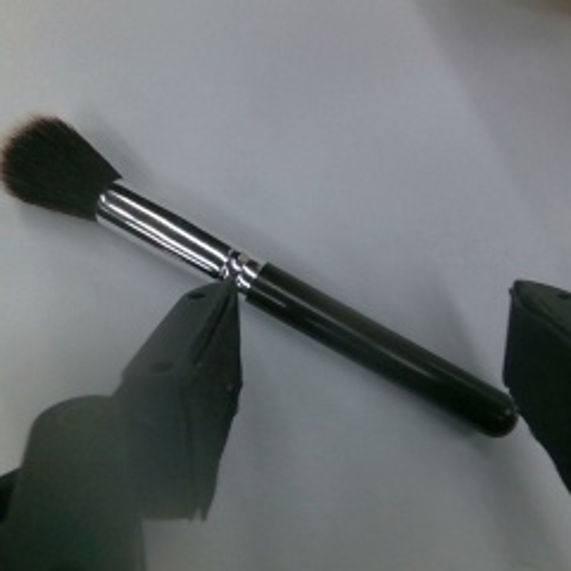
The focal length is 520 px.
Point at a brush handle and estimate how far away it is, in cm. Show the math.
Position in the image: (279, 293)
Edges: (253, 279), (513, 423)
Size in the image = √((513 - 253)² + (423 - 279)²) = 297 px
Actual size ≈ 7.4 cm
Depth = focal length × actual size / size in the image = 520 × 7.4 / 297 = 13.0 cm
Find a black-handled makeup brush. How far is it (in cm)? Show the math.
Position in the image: (55, 172)
Edges: (8, 139), (488, 435)
Size in the image = √((488 - 8)² + (435 - 139)²) = 564 px
Actual size ≈ 14.8 cm
Depth = focal length × actual size / size in the image = 520 × 14.8 / 564 = 13.6 cm
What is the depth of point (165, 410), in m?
0.07
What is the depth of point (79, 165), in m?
0.13
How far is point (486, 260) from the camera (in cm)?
13.9
